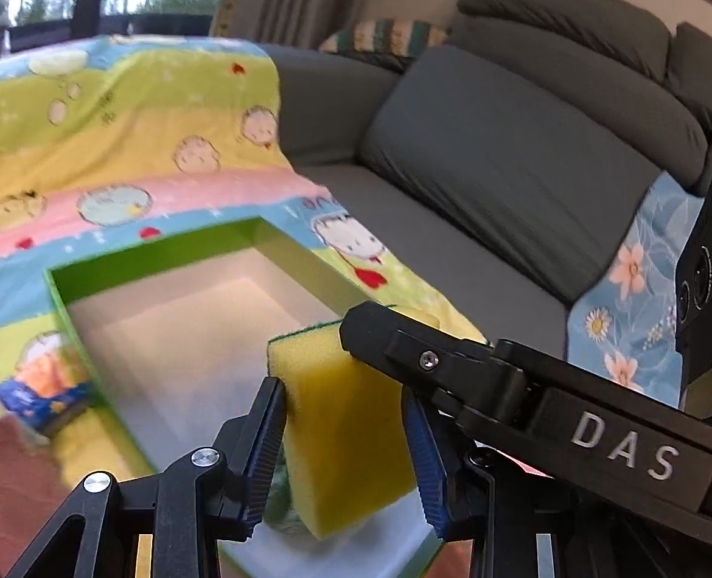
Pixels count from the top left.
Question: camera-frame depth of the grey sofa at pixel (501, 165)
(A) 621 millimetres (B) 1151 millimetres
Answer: A

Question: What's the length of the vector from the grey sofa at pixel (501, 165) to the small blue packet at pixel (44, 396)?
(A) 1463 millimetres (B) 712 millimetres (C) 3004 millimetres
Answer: B

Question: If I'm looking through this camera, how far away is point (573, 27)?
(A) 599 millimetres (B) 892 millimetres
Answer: A

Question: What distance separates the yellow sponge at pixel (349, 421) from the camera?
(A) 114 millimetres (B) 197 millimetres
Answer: A

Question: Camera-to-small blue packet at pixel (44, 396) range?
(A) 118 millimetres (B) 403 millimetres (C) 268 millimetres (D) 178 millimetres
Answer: D

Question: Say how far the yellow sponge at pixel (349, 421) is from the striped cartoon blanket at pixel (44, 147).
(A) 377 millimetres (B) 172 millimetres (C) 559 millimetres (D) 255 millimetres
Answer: C

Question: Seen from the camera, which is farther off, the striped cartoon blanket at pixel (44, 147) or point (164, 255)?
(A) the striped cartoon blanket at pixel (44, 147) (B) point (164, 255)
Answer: A

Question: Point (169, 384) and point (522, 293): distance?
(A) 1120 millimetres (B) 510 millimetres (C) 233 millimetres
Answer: B

